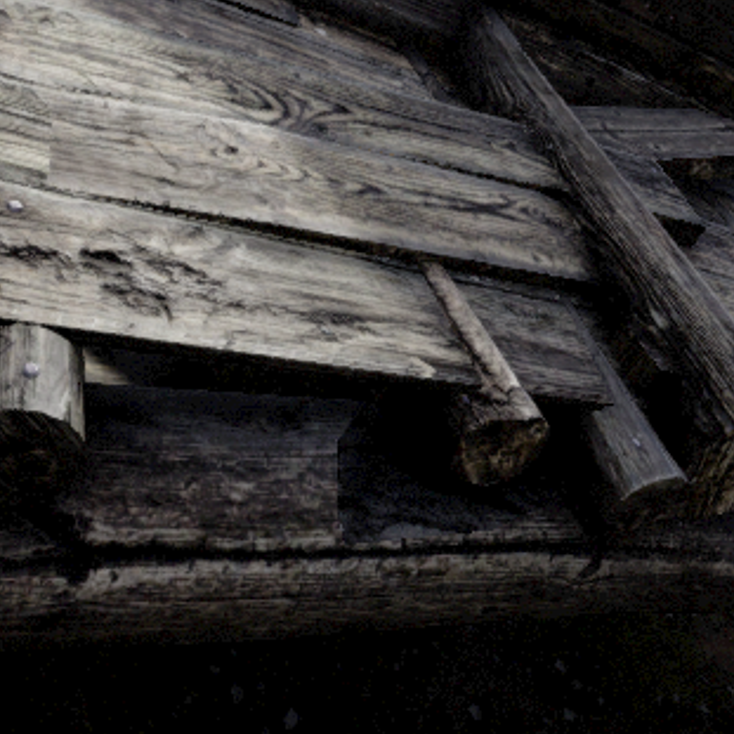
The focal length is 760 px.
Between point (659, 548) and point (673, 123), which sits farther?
point (673, 123)

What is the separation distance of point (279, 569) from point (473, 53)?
248cm

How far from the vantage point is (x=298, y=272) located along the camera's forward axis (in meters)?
1.83

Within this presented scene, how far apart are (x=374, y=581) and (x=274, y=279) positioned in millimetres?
746

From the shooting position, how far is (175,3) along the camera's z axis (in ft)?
8.45

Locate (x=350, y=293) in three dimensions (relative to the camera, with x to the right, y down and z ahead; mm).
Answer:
(-44, -171, 1869)

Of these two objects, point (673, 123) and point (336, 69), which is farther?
point (673, 123)

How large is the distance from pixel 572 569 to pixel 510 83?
6.33ft

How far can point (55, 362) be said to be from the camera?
1.34m

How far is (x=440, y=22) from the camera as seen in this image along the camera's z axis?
3.37m

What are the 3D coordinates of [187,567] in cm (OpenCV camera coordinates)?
(-37, 42, 153)

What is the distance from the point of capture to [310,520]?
166 cm

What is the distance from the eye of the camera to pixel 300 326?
169 centimetres

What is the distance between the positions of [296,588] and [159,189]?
0.97 metres

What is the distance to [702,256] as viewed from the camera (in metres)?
3.18

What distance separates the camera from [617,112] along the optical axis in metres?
3.61

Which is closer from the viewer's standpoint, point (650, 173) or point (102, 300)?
point (102, 300)

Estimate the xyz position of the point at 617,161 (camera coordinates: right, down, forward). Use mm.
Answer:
(958, -775, 3031)

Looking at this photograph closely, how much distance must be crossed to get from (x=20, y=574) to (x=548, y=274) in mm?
1659

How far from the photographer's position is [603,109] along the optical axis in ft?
11.8

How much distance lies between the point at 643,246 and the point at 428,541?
1.24m

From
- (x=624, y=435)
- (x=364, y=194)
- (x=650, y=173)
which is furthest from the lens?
(x=650, y=173)

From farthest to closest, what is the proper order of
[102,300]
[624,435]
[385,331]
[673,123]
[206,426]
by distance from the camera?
[673,123] > [624,435] > [385,331] > [206,426] > [102,300]
